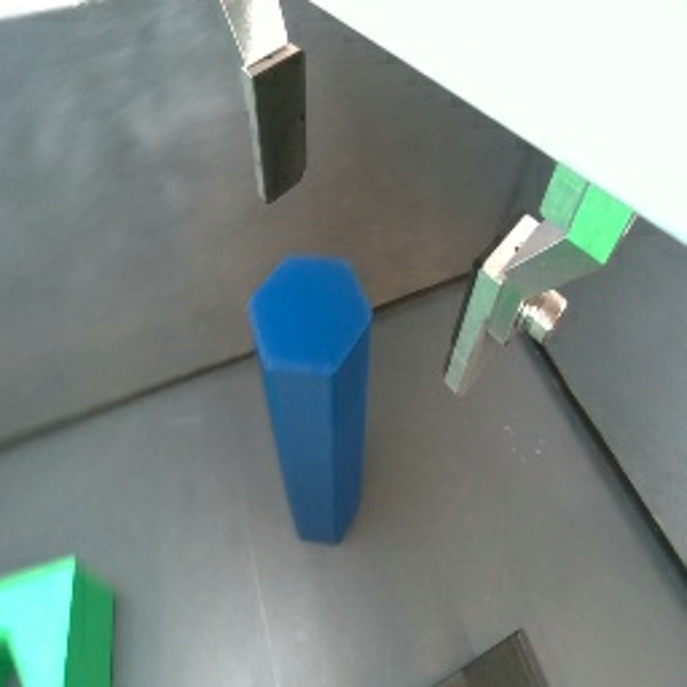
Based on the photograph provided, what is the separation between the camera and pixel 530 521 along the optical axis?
0.28m

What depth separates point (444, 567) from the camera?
10.48 inches

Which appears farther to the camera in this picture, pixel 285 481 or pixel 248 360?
pixel 248 360

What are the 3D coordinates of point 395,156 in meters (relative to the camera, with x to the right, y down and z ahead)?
(0.050, -0.117, 0.344)

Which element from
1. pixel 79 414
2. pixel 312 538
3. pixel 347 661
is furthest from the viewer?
pixel 79 414

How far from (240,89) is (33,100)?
0.454ft

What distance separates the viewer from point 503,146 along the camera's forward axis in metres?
0.37

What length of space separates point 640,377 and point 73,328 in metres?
0.40

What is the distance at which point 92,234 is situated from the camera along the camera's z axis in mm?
301

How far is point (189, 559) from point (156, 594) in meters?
0.02

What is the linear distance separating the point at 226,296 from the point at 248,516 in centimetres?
12.7

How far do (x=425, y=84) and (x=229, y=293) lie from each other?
0.20 m

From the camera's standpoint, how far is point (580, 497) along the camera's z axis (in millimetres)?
285

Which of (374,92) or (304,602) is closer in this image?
(304,602)

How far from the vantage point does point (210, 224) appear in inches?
12.56

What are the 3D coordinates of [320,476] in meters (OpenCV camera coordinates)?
(-0.007, 0.048, 0.206)

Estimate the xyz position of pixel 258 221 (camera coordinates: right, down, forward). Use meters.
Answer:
(-0.059, -0.073, 0.327)

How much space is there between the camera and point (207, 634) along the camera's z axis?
251mm

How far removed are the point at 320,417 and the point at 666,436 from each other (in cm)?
24.2

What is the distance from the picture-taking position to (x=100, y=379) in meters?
0.32

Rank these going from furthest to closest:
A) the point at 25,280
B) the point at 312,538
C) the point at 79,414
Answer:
the point at 79,414 → the point at 25,280 → the point at 312,538

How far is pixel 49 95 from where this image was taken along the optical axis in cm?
28.5

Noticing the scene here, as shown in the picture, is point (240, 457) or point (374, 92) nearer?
point (240, 457)
